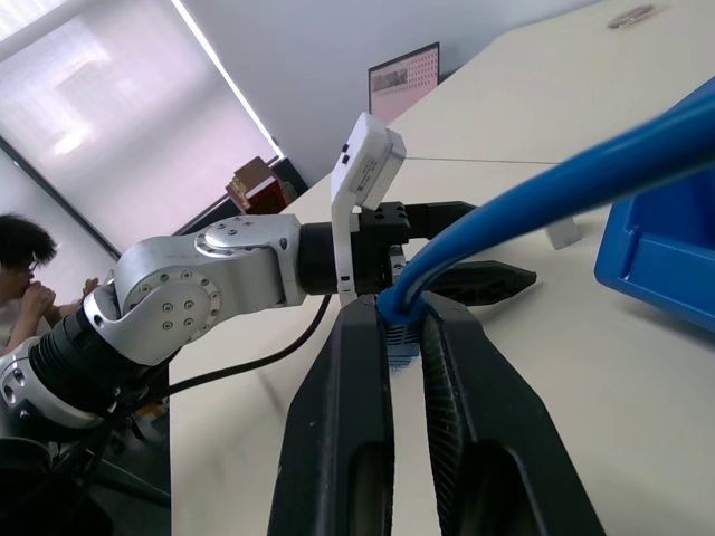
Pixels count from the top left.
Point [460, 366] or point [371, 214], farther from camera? I think point [371, 214].
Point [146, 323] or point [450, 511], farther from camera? I think point [146, 323].
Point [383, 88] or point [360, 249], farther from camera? I think point [383, 88].
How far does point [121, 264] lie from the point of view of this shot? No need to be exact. I'd say 25 centimeters.
